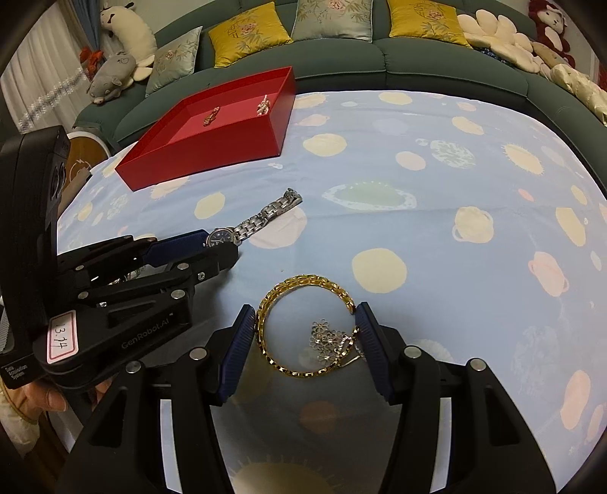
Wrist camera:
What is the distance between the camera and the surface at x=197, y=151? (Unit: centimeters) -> around 22.4 centimeters
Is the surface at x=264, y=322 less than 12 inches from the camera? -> yes
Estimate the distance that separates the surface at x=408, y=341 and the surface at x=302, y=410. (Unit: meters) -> around 0.069 meters
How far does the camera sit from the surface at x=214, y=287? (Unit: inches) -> around 6.2 inches
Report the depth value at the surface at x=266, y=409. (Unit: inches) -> around 4.1 inches
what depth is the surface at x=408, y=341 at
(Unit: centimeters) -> around 11.2 centimeters
